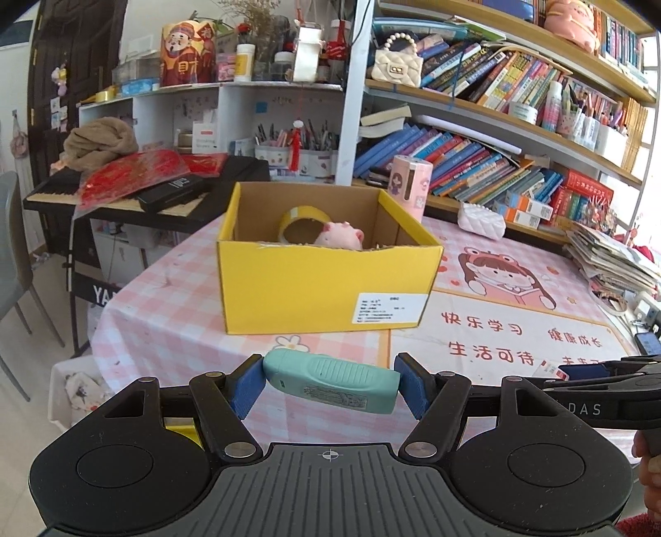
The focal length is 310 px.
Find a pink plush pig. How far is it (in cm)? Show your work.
Pixel: (341, 236)
Opposite edges: (319, 233), (363, 237)
Size in the image = sqrt((363 - 319)^2 + (237 - 233)^2) = 44 px
True size ≈ 5.6 cm
Distance = focal length * true size / size in the image = 310 * 5.6 / 44 = 39.5 cm
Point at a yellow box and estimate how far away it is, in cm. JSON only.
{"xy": [326, 285], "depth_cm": 31.7}
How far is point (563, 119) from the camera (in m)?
0.573
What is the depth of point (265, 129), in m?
1.001
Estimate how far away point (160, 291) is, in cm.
37.9
